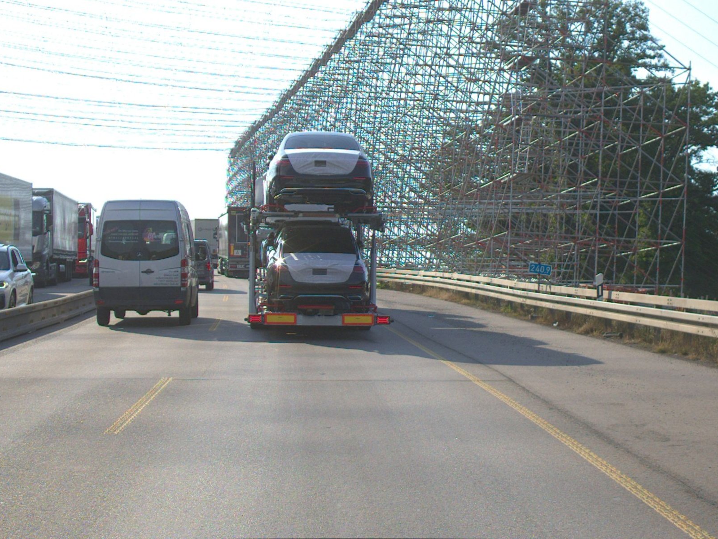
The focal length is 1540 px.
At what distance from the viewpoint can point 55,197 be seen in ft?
204

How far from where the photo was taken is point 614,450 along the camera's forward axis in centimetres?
1191

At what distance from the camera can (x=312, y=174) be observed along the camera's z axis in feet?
87.9

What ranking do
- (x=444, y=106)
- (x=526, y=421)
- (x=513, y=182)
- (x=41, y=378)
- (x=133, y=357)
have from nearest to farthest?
1. (x=526, y=421)
2. (x=41, y=378)
3. (x=133, y=357)
4. (x=513, y=182)
5. (x=444, y=106)

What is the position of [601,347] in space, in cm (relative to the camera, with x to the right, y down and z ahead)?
(413, 132, 2615)

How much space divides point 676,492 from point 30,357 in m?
14.1

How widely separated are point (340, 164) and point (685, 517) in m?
18.2

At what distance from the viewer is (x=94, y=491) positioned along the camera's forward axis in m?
9.80

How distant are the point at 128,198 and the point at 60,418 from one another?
680 inches

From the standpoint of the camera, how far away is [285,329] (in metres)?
31.1

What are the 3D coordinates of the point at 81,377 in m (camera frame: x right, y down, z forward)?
(-3.37, 1.30, 18.65)

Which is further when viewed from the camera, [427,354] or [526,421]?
[427,354]

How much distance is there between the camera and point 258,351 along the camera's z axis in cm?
2381

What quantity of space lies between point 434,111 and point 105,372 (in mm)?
52550

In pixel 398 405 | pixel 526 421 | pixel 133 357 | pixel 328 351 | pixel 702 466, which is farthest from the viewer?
pixel 328 351

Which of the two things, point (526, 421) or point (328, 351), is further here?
point (328, 351)

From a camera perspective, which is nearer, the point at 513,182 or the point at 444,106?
the point at 513,182

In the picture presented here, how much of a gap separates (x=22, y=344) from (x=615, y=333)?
11753 millimetres

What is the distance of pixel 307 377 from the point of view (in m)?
18.7

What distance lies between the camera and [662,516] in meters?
8.98

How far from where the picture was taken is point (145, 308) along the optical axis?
30.7 m

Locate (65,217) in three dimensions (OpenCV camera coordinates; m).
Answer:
(-11.87, -2.08, 62.02)

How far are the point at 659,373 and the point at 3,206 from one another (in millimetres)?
30337
